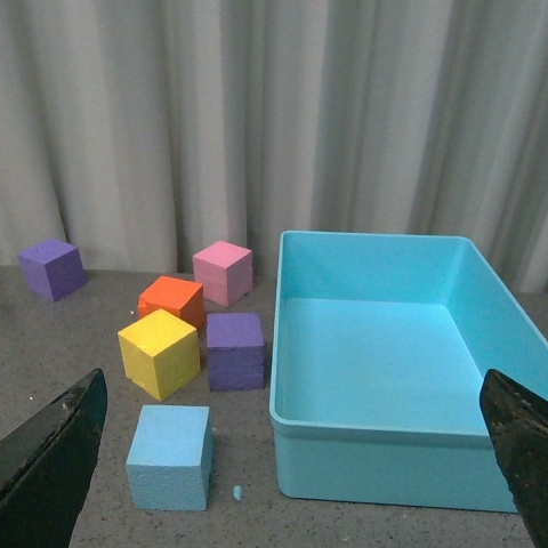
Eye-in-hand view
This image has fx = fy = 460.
With the camera unmoved, the horizontal direction the smooth blue block near (171, 451) must move in to be centred is right.
to get centred horizontally in the frame, the yellow block near (159, 347) needs to go right.
Sliding the yellow block near (159, 347) over to the smooth blue block near (171, 451) would move it in the image in this vertical direction: down.
